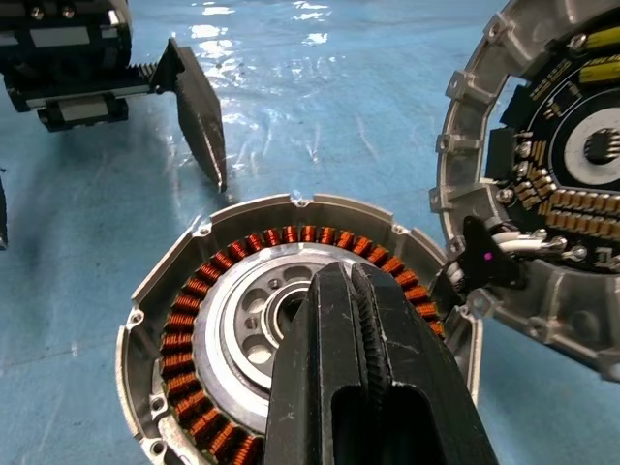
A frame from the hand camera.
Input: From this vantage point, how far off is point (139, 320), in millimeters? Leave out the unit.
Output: 107
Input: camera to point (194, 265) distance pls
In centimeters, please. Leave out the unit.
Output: 12.4
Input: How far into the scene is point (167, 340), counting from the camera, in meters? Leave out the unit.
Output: 0.107
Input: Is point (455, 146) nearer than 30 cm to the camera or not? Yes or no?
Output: Yes.
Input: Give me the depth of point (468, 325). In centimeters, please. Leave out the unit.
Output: 10.5
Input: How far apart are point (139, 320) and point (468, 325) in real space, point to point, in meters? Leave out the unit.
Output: 0.092
